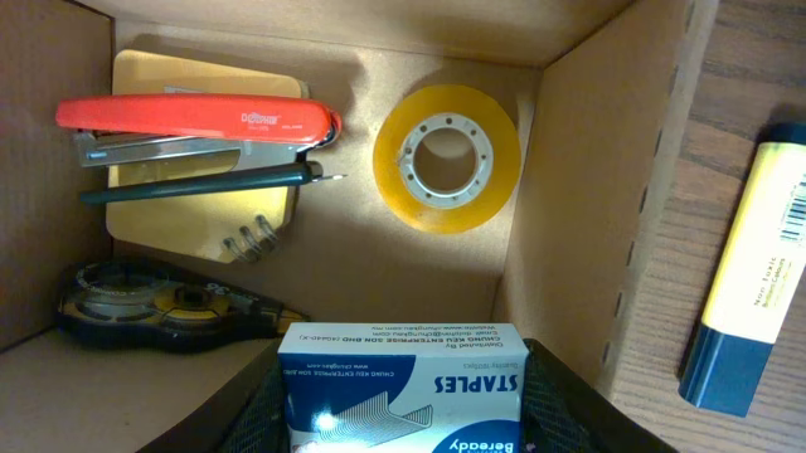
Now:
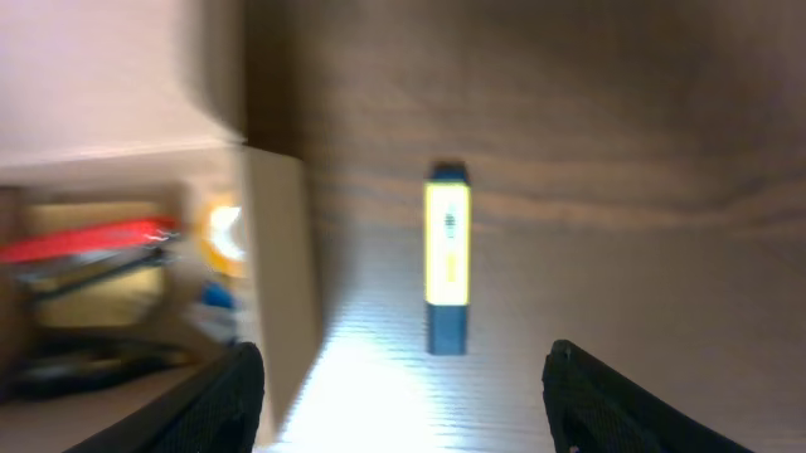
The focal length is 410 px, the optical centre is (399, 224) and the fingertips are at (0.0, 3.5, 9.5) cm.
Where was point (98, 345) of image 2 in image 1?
[180, 280]
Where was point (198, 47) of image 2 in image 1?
out of view
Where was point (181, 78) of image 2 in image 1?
out of view
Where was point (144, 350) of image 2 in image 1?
[247, 304]
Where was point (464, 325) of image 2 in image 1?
[760, 374]
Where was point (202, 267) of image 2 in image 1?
[350, 200]
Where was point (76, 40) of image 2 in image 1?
out of view
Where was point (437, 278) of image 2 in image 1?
[733, 292]
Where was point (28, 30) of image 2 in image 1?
out of view
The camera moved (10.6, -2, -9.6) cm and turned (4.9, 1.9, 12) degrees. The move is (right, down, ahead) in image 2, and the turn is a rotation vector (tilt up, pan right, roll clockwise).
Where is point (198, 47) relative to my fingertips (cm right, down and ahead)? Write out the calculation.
Match in image 1: out of view, so can't triangulate
Depth ≈ 17.1 cm
Right of the camera ≈ -8.5 cm
Down from the camera ≈ -7.5 cm
Offset = (right, down, depth) − fingertips = (-8.5, -7.5, 17.1) − (0.0, 3.5, 9.5) = (-8.5, -11.0, 7.6) cm
Between the fingers? no
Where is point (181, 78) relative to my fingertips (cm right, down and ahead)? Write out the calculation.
Match in image 1: out of view, so can't triangulate
Depth ≈ 16.8 cm
Right of the camera = (x − centre x) × depth / focal length = (181 − 399) × 16.8 / 410 = -8.9 cm
Down from the camera = (y − centre y) × depth / focal length = (78 − 224) × 16.8 / 410 = -6.0 cm
Offset = (right, down, depth) − fingertips = (-8.9, -6.0, 16.8) − (0.0, 3.5, 9.5) = (-8.9, -9.5, 7.3) cm
Between the fingers? no
